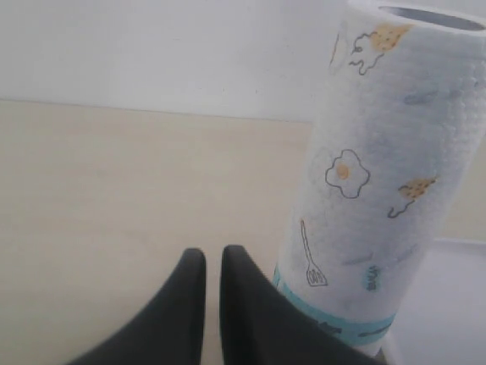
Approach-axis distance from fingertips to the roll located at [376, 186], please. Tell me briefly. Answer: Estimated 88 millimetres.
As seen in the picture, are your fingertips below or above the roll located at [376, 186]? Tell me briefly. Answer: In the picture, the fingertips are below the roll located at [376, 186].
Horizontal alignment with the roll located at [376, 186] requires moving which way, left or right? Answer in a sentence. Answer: The answer is right.
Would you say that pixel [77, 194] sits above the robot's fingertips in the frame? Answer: Yes.
